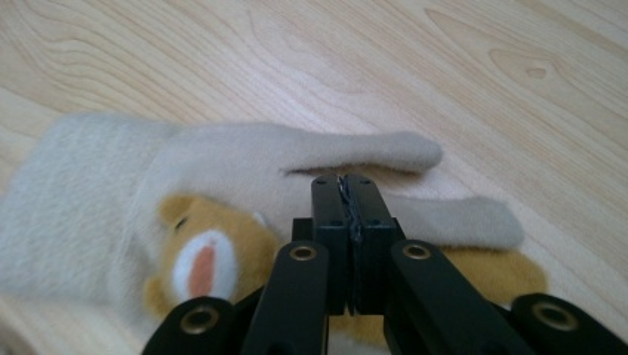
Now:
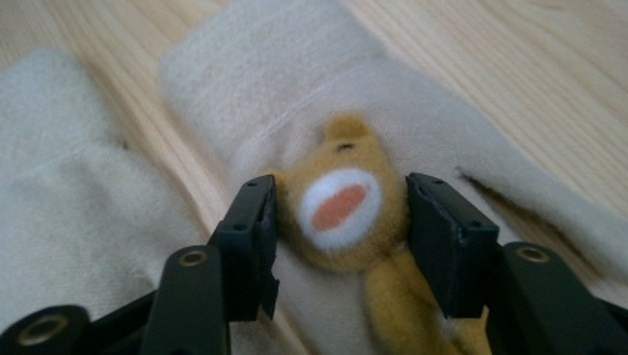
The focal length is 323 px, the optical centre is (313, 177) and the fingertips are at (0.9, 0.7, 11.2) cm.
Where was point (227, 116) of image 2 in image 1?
[77, 268]
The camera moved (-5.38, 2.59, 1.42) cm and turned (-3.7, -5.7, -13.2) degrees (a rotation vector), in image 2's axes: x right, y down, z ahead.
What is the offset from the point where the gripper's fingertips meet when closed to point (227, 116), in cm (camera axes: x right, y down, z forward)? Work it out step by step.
Match in image 1: (77, 268)
Lens distortion: small
With the camera's turn undone = (77, 268) rotated by (3.7, 5.7, 13.2) degrees = (114, 193)
Parallax in x = 114 - 227 = -113 px
Pixels from centre = 114 - 313 = -199 px
Depth = (focal length · move right - pixels from centre · move ahead) / parallax = (323 · (-5.38) - (-199) · 1.42) / (-113) = (-1737.74 - (-282.58)) / (-113) = -1455.16 / (-113) = 12.9 cm
Right of the camera = (x - centre x) · depth / focal length = (227 - 313) · 12.9 / 323 = -3.4 cm
Down from the camera = (y - centre y) · depth / focal length = (116 - 177) · 12.9 / 323 = -2.4 cm
From the fingertips = (right, down, depth) - fingertips = (-3.4, -2.4, 12.9) - (0.9, 0.7, 11.2) = (-4.3, -3.1, 1.7) cm
If I closed now, would that point be between the fingertips? no
